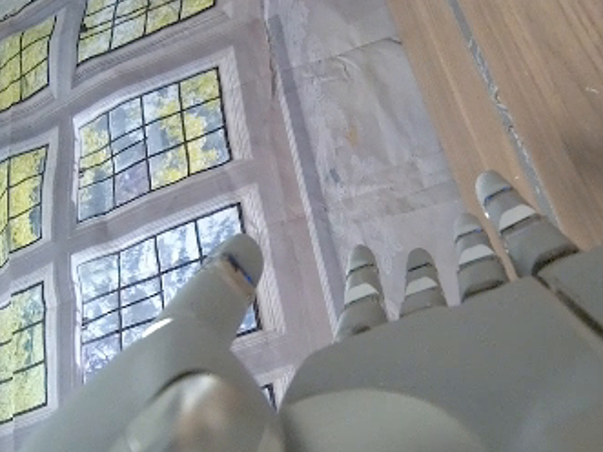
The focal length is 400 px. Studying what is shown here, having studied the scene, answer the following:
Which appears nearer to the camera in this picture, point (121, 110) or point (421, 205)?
point (421, 205)

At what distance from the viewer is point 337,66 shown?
24.21 inches

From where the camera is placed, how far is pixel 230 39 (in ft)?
2.240

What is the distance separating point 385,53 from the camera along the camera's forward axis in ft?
1.966

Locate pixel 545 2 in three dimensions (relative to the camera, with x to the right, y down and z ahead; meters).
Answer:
(0.114, -0.096, 0.172)

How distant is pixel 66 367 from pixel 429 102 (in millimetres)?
608

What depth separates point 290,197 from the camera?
0.576 metres

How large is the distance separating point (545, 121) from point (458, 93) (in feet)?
0.563

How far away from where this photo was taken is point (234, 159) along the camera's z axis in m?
0.618

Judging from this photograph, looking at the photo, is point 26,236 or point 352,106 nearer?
point 352,106

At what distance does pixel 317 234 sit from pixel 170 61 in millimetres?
391

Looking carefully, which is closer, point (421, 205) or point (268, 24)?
point (421, 205)

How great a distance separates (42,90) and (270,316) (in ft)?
2.005

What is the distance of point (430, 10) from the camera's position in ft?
1.220

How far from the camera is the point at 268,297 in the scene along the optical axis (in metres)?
0.547

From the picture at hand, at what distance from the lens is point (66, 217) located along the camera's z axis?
2.306 ft

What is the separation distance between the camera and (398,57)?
0.592 m

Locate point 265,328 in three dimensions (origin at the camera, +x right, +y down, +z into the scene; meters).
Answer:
(-0.042, 0.121, 0.538)

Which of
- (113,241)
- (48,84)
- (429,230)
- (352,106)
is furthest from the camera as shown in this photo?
(48,84)

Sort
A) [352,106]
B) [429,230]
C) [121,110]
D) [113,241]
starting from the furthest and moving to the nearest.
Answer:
[121,110], [113,241], [352,106], [429,230]

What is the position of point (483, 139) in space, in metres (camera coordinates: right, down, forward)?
(0.163, -0.071, 0.338)

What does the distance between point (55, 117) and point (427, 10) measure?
679mm

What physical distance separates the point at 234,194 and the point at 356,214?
7.11 inches
